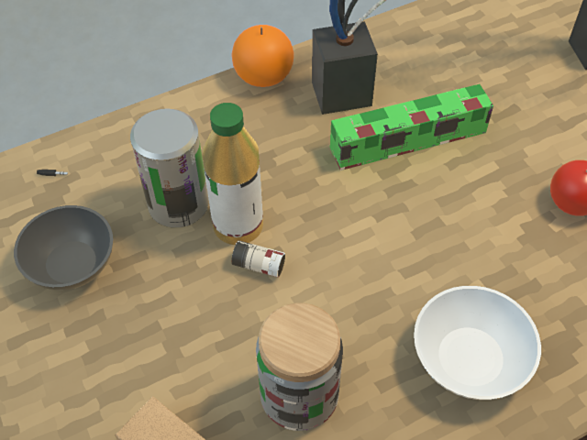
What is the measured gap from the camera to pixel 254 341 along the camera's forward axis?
2.615 ft

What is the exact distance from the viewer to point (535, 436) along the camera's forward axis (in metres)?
0.740

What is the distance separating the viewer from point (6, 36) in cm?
202.1

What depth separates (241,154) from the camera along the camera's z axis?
757 mm

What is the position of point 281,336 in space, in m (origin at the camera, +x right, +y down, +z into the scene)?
(-0.010, 0.096, 0.668)

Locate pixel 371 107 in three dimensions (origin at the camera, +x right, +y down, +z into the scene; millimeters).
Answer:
(93, -134, 974)

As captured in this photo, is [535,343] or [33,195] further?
[33,195]

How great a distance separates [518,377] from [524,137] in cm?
31.6

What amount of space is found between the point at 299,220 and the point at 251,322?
132 mm

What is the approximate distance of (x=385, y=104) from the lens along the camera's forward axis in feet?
3.207

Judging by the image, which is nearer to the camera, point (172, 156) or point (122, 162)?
point (172, 156)

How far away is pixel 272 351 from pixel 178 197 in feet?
0.768

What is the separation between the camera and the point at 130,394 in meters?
0.766

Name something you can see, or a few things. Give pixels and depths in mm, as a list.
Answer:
- jar (299, 366): 653 mm
- can (171, 167): 788 mm

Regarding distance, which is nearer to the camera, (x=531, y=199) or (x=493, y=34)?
(x=531, y=199)

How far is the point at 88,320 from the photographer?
812mm

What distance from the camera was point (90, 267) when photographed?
843 mm

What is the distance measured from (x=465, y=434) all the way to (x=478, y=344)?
3.62 inches
